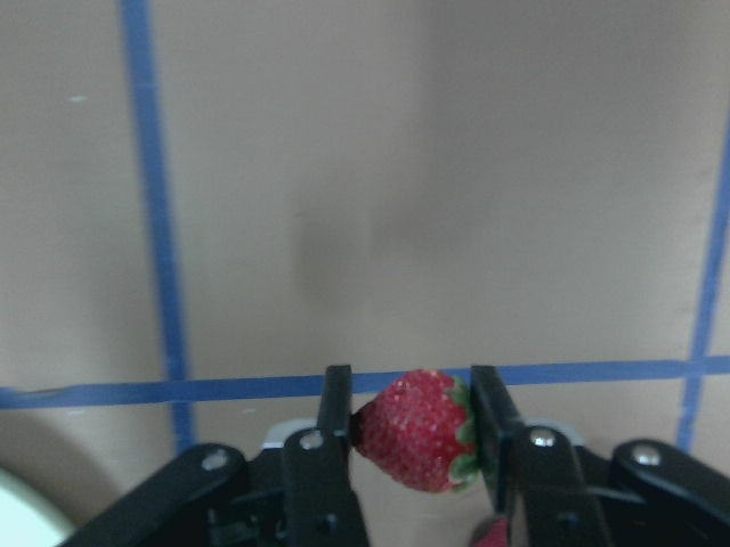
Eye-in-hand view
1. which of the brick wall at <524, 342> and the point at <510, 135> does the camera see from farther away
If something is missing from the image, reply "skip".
skip
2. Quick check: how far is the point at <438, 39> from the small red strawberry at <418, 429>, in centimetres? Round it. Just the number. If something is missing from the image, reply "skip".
14
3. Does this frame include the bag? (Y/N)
N
